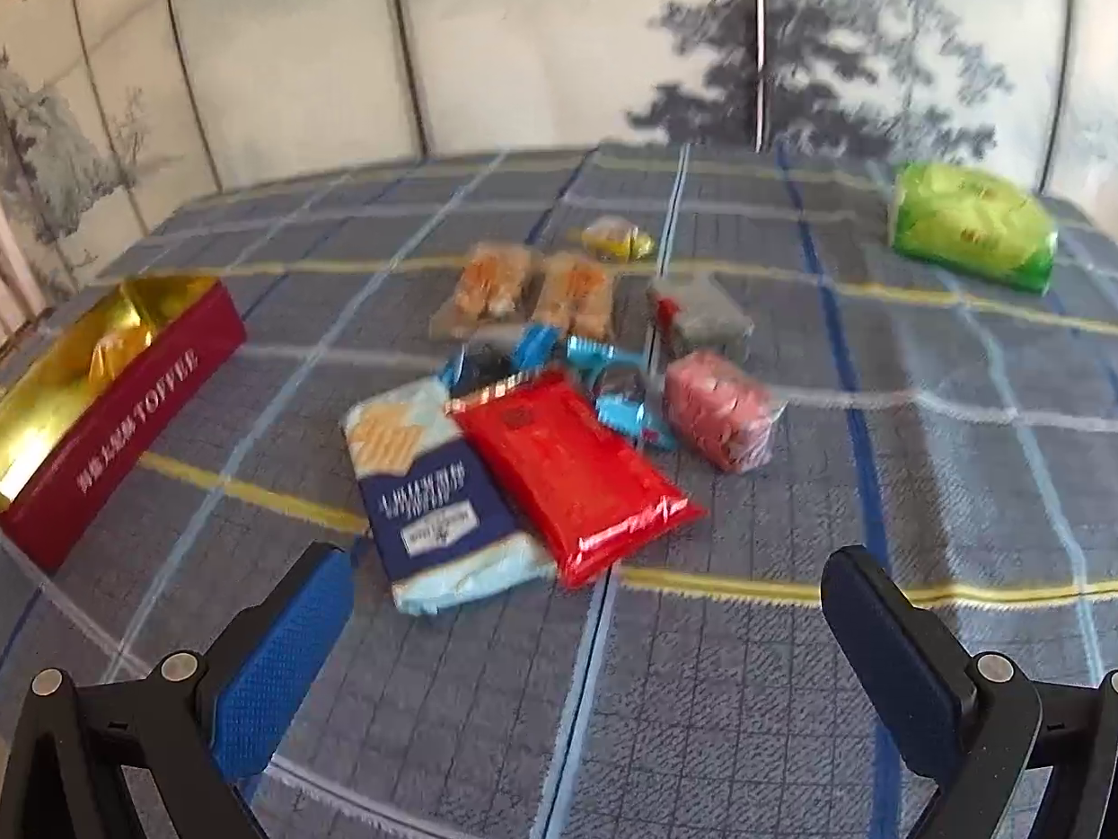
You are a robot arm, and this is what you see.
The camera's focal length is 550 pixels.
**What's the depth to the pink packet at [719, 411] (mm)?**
Close to 219 mm.

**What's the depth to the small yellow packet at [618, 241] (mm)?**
Close to 347 mm.

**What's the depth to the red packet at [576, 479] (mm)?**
Close to 214 mm.

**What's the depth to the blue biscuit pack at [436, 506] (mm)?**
Close to 210 mm.

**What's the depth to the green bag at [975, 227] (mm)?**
Close to 313 mm.

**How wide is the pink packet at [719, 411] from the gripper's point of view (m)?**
0.040 m wide.

